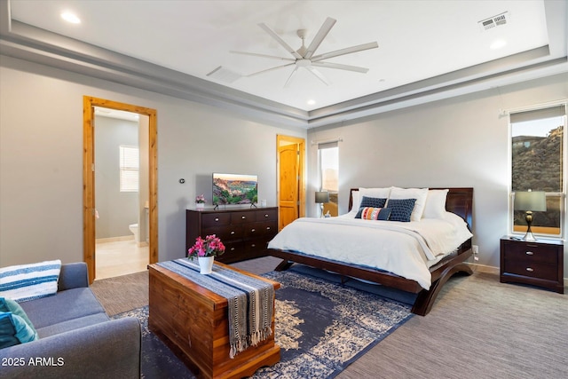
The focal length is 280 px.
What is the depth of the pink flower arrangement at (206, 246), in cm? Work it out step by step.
Edges: (188, 249), (225, 248)
True size ~ 28.9 cm
Apparent size = sqrt((225 - 188)**2 + (249 - 248)**2) = 37 px
Distance = focal length * true size / apparent size = 280 * 28.9 / 37 = 218.7 cm
